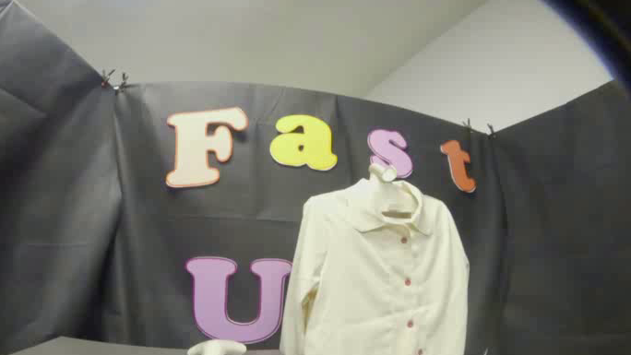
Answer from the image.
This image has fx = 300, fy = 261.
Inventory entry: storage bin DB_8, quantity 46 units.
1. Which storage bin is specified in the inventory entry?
DB_8
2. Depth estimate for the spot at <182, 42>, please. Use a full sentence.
Looking through the camera, the spot at <182, 42> is about 76.8 inches away.
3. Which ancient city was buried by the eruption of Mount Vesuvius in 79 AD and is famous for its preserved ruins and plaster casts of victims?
Pompeii
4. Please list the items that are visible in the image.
Shirt, hanger, decorative letters, dark backdrop, clips
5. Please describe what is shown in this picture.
A pale button-up garment with long sleeves hangs in front of a dark cloth backdrop decorated with large colourful letters.
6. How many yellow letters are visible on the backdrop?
One
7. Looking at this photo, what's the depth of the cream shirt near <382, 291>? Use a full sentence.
In this image, the depth of the cream shirt near <382, 291> is roughly 21.4 inches.
